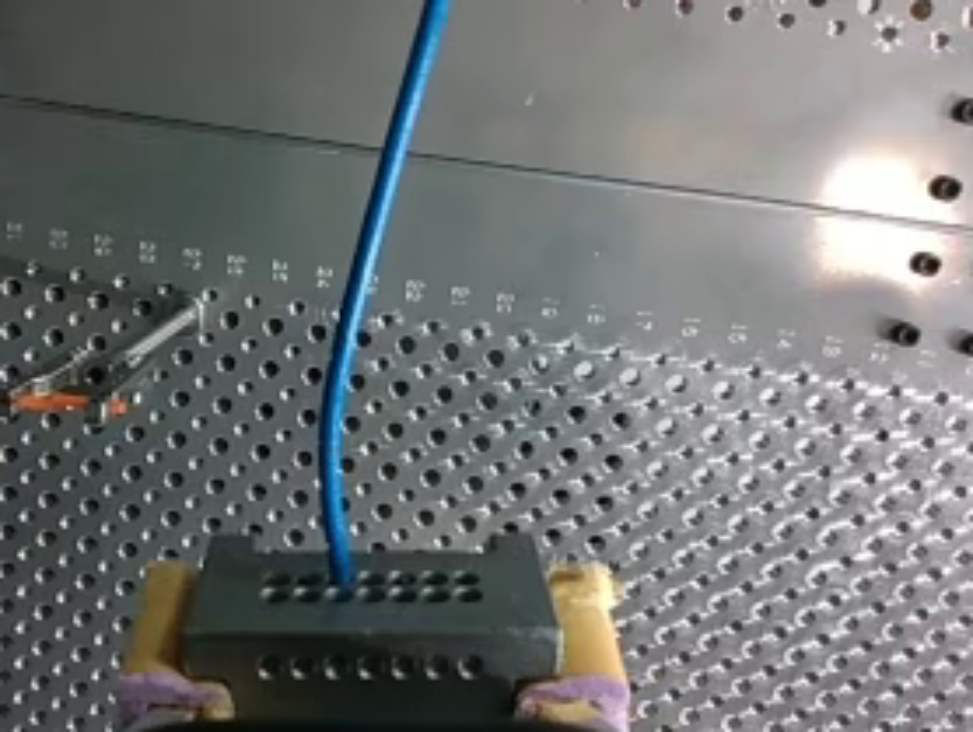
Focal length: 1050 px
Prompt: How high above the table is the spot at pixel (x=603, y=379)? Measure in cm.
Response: Its height is 0.0 centimetres.

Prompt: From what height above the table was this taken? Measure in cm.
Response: The camera is at 45.9 centimetres.

